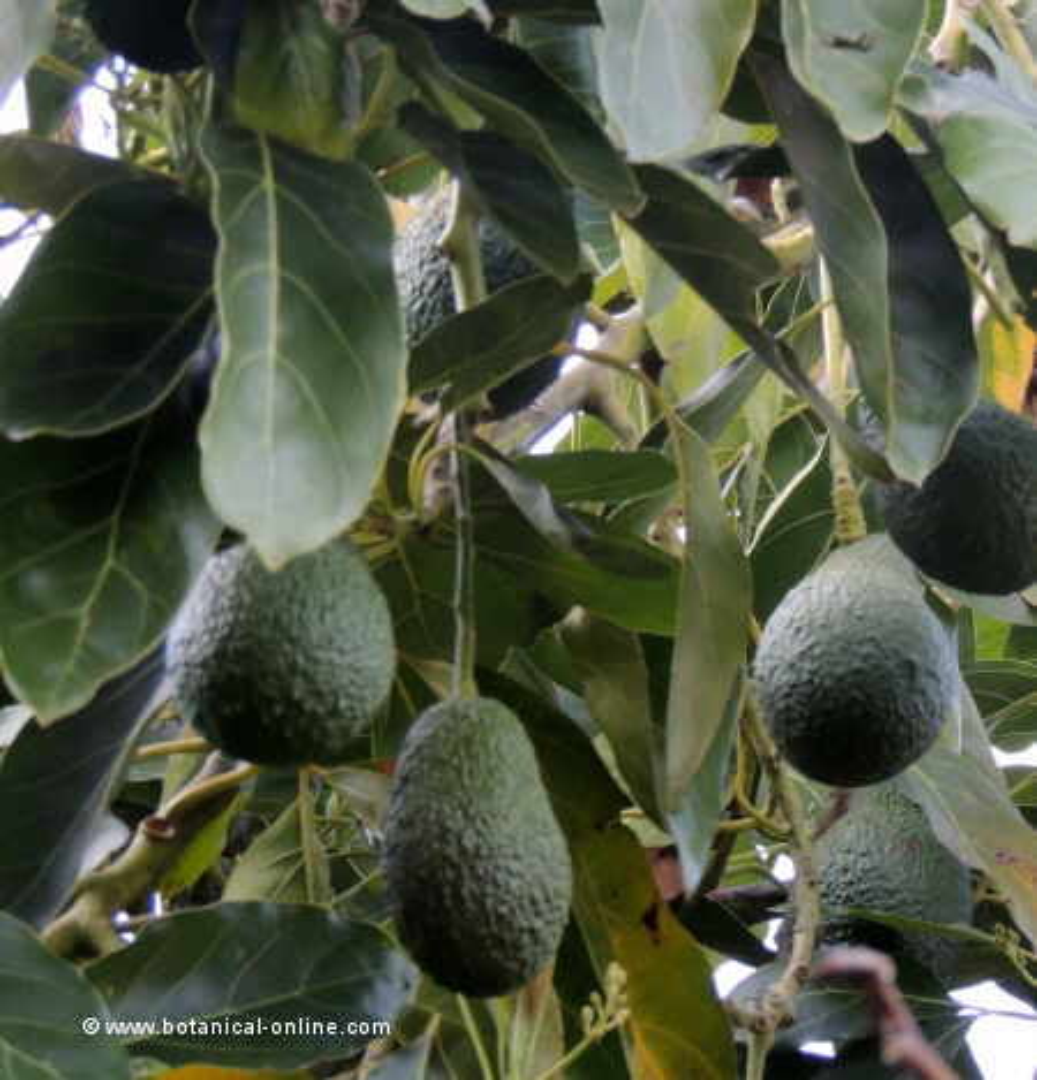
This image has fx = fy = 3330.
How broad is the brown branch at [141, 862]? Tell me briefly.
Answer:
The estimated width of the brown branch at [141, 862] is 19 mm.
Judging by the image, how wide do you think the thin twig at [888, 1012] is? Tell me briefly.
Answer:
The thin twig at [888, 1012] is approximately 10 mm in width.
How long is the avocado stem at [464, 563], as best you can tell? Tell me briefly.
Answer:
Along its longest axis, the avocado stem at [464, 563] measures 197 mm.
